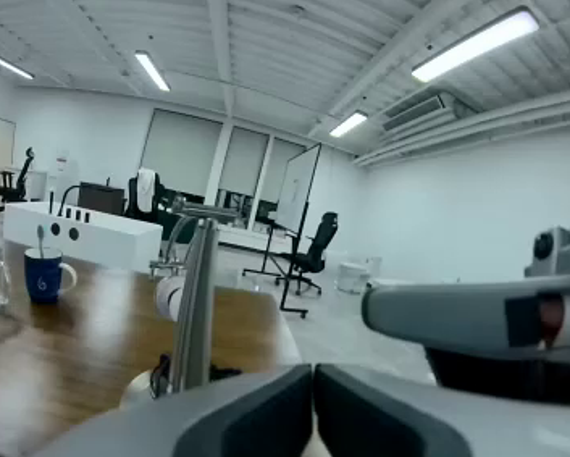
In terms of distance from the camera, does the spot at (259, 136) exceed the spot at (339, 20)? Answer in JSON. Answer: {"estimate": true}
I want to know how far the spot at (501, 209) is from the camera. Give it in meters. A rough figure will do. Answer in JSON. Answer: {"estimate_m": 2.1}
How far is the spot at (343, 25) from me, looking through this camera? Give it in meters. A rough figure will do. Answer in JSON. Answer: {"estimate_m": 1.9}
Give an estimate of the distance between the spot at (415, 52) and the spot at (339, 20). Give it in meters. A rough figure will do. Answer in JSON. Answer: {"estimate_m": 0.8}
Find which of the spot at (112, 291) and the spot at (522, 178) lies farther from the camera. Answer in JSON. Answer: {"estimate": "spot at (522, 178)"}
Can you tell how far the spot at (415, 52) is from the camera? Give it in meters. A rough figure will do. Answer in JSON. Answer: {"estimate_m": 1.9}
